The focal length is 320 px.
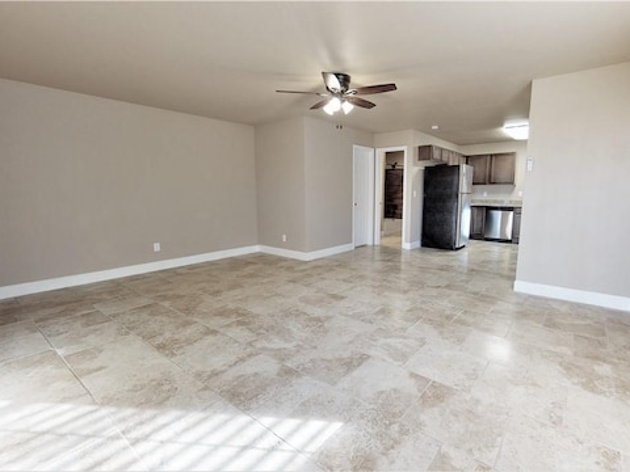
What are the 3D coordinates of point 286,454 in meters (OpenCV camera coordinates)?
(-0.12, 1.00, 1.50)

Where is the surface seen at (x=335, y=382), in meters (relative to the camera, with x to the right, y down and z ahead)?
(0.14, 0.91, 2.02)

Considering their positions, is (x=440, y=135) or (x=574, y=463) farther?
(x=440, y=135)

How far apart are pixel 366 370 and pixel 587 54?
3.17 meters

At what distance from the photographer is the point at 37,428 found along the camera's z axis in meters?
1.79

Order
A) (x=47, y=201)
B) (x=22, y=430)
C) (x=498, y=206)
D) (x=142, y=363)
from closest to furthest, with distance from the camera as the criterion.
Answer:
(x=22, y=430)
(x=142, y=363)
(x=47, y=201)
(x=498, y=206)

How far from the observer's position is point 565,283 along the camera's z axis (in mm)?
3233

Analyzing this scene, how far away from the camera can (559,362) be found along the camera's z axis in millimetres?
2091

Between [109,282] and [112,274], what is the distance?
223mm

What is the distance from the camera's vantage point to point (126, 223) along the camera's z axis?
15.4ft

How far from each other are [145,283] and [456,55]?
426cm

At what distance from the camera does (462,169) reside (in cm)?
600

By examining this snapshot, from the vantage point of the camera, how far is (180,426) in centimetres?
173

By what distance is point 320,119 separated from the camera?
5254 millimetres

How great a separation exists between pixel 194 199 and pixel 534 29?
476 cm

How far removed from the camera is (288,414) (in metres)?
1.76

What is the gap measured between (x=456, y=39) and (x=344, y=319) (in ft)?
8.14

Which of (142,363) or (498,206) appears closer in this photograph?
(142,363)

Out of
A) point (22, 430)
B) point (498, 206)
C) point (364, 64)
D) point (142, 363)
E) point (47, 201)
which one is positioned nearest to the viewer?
point (22, 430)

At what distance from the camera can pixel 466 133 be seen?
19.6 ft

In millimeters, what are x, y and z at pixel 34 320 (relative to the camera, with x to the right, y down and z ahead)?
(-2482, 760, 3201)

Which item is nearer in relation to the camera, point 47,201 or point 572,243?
point 572,243

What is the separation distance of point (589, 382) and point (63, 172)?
17.9ft
